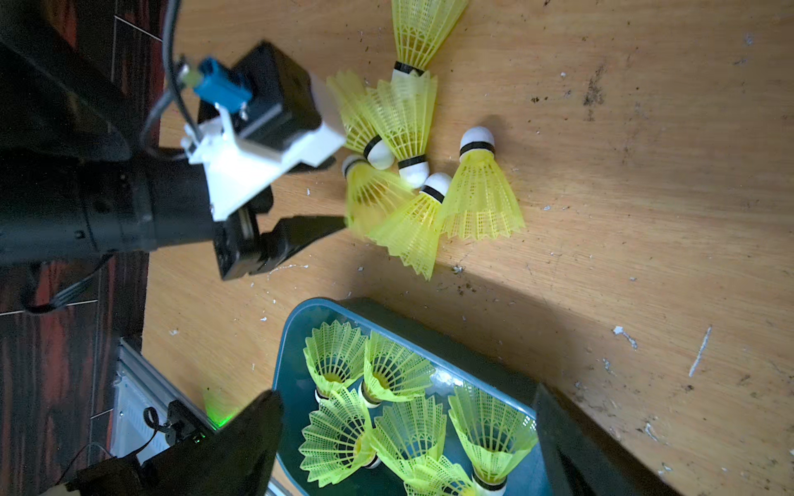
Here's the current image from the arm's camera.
How far should the hand move laterally to line up with the dark teal plastic storage box near column 284, row 365? A rough figure will do. Reply in plain English.
For the dark teal plastic storage box near column 284, row 365: 0.11 m to the left.
how much to nudge the hand left or right for the bunched neon yellow plastic shuttlecocks near column 412, row 129
A rough figure will do. Reply in plain English.
About 0.01 m to the right.
How far past the fingertips, in the pointing direction, is the bunched neon yellow plastic shuttlecocks near column 412, row 129? A rough figure will do. Reply in plain English.
That'd be 0.18 m.
How far does the camera sit from the dark teal plastic storage box near column 284, row 365? A rough figure will do. Reply in plain English.
I'd estimate 0.25 m.
